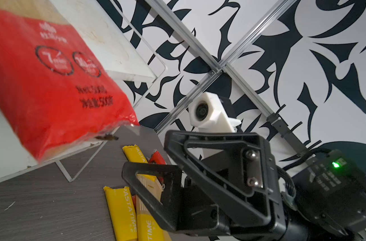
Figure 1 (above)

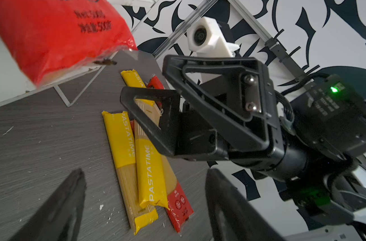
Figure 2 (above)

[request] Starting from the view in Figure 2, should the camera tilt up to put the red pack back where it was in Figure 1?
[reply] Yes.
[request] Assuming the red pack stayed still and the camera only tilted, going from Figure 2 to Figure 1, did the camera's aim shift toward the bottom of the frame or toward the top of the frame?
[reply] Toward the top of the frame.
